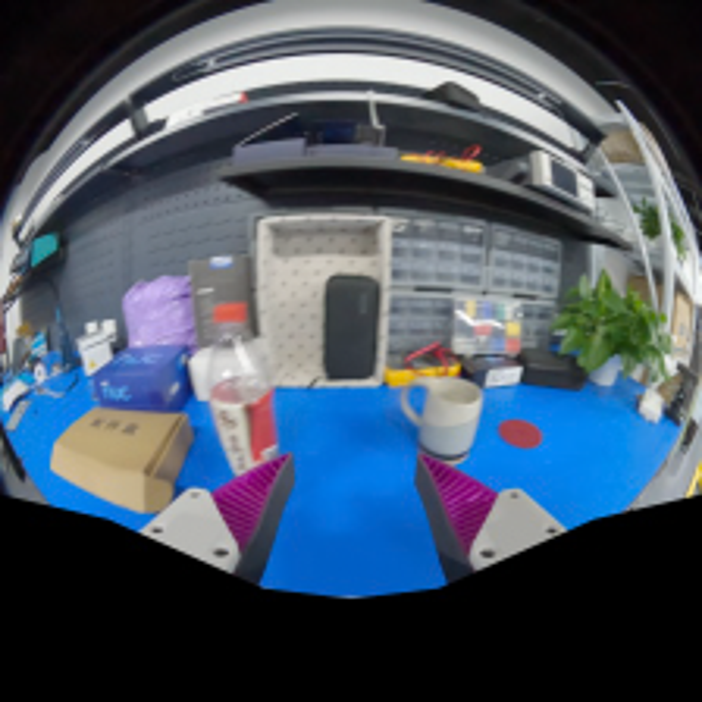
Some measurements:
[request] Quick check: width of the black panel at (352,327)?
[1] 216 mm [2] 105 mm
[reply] [2] 105 mm
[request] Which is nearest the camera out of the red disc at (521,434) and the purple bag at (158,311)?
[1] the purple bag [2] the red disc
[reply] [2] the red disc
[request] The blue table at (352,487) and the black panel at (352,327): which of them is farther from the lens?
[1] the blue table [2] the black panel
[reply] [2] the black panel
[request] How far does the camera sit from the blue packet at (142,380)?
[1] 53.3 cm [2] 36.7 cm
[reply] [2] 36.7 cm
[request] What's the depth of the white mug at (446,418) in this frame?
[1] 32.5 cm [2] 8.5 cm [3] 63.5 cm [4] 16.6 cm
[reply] [1] 32.5 cm
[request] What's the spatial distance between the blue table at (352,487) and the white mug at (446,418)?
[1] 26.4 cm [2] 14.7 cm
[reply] [2] 14.7 cm
